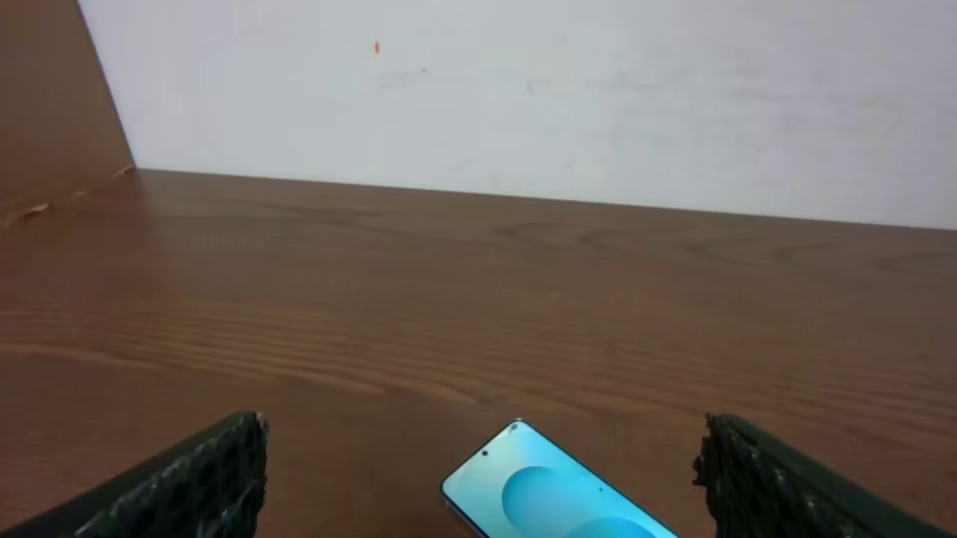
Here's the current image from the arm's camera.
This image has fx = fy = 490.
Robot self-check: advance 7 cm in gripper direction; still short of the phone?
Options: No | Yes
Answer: Yes
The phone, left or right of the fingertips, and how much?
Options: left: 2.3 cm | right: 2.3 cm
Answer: right: 2.3 cm
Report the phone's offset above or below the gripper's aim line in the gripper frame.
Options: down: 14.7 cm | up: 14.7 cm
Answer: down: 14.7 cm
